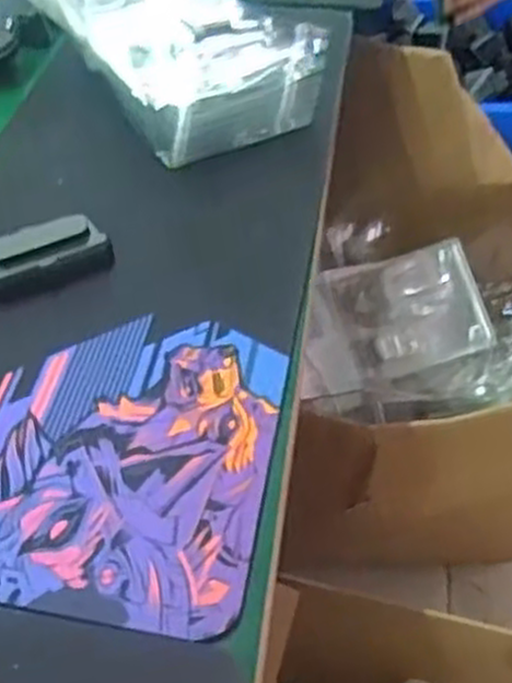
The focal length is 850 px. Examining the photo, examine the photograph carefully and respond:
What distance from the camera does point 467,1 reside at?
129.1cm

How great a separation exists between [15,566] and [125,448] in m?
0.106

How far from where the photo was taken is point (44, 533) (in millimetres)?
482

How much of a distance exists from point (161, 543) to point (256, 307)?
8.44 inches

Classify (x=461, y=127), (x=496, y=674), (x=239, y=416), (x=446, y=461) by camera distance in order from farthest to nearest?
(x=461, y=127)
(x=446, y=461)
(x=496, y=674)
(x=239, y=416)

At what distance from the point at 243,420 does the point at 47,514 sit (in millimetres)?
142

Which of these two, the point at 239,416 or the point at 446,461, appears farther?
the point at 446,461

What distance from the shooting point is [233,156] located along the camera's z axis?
79.9 cm

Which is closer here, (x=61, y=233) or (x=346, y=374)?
(x=61, y=233)

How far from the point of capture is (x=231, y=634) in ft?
1.459

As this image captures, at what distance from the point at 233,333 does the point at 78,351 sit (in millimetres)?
110

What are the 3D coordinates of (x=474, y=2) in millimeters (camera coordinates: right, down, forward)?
(303, -470, 1302)

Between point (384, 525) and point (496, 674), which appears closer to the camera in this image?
point (496, 674)

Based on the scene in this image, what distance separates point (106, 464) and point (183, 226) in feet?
0.845

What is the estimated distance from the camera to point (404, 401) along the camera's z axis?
104.4cm

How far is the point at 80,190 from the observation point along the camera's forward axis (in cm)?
74.0

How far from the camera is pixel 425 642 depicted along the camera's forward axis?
0.833 metres

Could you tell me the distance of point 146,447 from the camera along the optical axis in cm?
53.5

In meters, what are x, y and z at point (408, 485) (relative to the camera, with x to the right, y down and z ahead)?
(0.171, 0.164, 0.965)

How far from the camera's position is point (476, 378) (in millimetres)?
1129

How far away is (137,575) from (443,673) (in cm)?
50.6

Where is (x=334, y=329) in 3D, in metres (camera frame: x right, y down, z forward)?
(0.097, -0.013, 1.095)

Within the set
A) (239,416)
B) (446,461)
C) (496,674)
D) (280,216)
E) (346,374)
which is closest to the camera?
(239,416)
